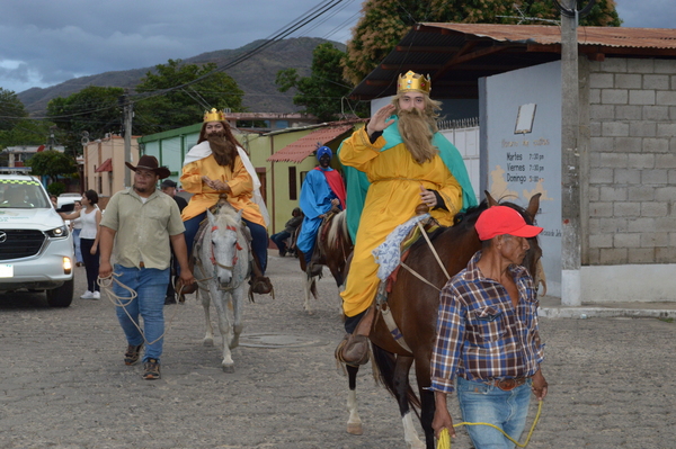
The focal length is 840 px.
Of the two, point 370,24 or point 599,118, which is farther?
point 370,24

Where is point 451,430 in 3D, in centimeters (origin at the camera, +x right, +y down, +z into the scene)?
(50, 92, 375)

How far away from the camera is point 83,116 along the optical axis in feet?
255

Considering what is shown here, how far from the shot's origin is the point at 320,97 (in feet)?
143

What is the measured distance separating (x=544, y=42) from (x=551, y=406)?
23.5ft

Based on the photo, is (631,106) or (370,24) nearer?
(631,106)

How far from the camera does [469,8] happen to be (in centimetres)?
2922

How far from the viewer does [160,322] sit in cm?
796

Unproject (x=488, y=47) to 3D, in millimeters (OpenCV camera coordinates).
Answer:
(2537, -2983, 14195)

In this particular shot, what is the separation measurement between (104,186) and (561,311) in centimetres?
5343

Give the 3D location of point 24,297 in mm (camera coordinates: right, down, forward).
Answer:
(-5493, 1282, 14734)

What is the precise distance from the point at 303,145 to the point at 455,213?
20.7 metres

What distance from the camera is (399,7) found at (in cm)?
2975

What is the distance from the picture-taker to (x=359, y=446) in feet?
18.8

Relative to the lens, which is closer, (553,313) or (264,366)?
(264,366)

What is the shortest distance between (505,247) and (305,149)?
854 inches

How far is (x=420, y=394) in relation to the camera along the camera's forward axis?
5105 mm

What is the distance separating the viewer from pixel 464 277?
377cm

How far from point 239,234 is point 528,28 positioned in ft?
31.3

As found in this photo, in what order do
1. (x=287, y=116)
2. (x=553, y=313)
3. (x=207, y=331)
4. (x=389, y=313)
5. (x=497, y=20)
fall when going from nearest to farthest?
(x=389, y=313)
(x=207, y=331)
(x=553, y=313)
(x=497, y=20)
(x=287, y=116)

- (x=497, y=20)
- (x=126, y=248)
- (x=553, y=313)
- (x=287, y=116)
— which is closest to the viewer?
(x=126, y=248)

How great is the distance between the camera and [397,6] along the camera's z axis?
2959cm

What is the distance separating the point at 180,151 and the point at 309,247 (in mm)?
31605
